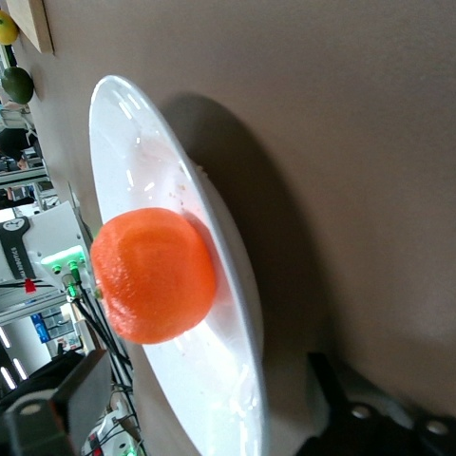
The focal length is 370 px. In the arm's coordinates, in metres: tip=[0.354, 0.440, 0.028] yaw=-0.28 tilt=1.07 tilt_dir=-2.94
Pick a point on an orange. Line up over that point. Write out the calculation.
Orange: pixel (155, 276)
Spot straight below the gripper: (264, 335)
Gap right in the picture ≈ -0.036 m
Gap up in the picture ≈ 0.028 m
Picture right, in the arm's axes = (cos(yaw), sin(yaw)) = (cos(-0.28), sin(-0.28)) = (0.961, -0.276)
Picture up, in the arm's axes = (-sin(yaw), cos(yaw)) = (0.276, 0.961)
Move = gap right · picture right + gap up · picture up = -0.036 · (0.961, -0.276) + 0.028 · (0.276, 0.961) = (-0.027, 0.037) m
New position = tip + move = (0.354, 0.440) + (-0.027, 0.037) = (0.327, 0.477) m
Distance to move = √((-0.027)² + 0.037²) = 0.046 m
Already lined up (within 0.02 m)? 0.046 ≥ 0.02, so no
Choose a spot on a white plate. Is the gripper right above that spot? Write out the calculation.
White plate: pixel (147, 151)
Spot straight below the gripper: (264, 335)
Gap right in the picture ≈ -0.105 m
Gap up in the picture ≈ 0.064 m
Picture right, in the arm's axes = (cos(yaw), sin(yaw)) = (cos(-0.28), sin(-0.28)) = (0.961, -0.276)
Picture up, in the arm's axes = (-sin(yaw), cos(yaw)) = (0.276, 0.961)
Move = gap right · picture right + gap up · picture up = -0.105 · (0.961, -0.276) + 0.064 · (0.276, 0.961) = (-0.083, 0.090) m
New position = tip + move = (0.354, 0.440) + (-0.083, 0.090) = (0.271, 0.530) m
Distance to move = √((-0.083)² + 0.090²) = 0.122 m
Lined up (within 0.02 m)? 0.122 ≥ 0.02, so no
